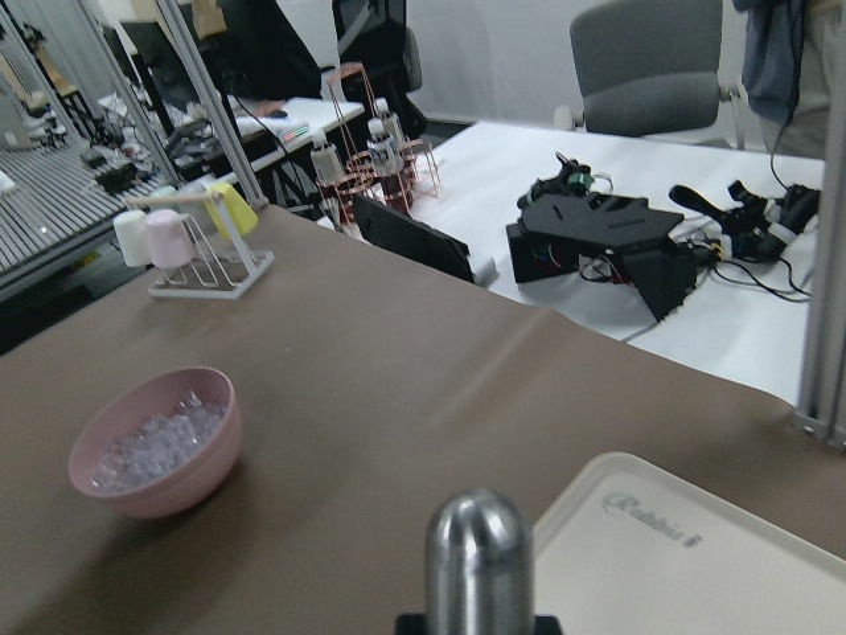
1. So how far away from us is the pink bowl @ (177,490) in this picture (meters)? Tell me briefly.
The range from the camera to the pink bowl @ (177,490) is 0.652 m.
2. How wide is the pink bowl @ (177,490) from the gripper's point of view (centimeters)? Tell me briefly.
The breadth of the pink bowl @ (177,490) is about 19.3 cm.
